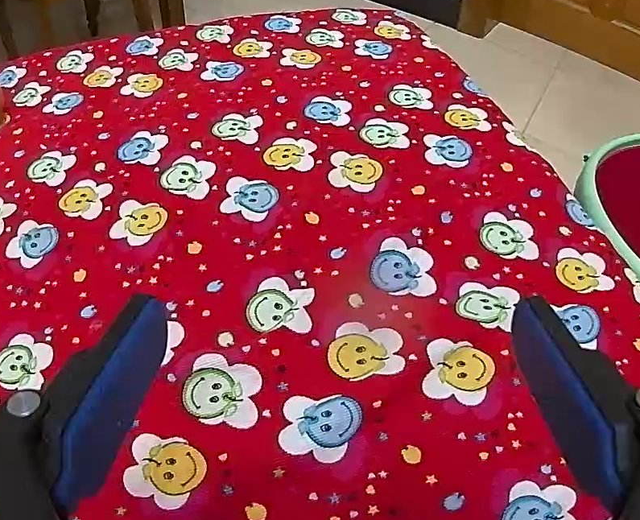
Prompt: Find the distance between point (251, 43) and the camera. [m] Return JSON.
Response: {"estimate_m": 0.440}

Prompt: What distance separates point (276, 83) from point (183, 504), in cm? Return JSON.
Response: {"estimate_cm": 32.9}

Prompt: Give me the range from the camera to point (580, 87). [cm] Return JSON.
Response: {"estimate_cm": 145.9}

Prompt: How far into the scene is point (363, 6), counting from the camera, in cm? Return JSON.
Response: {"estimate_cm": 174.0}

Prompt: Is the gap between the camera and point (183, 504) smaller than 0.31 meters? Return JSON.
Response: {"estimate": true}

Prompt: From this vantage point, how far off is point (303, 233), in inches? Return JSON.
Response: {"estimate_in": 11.6}

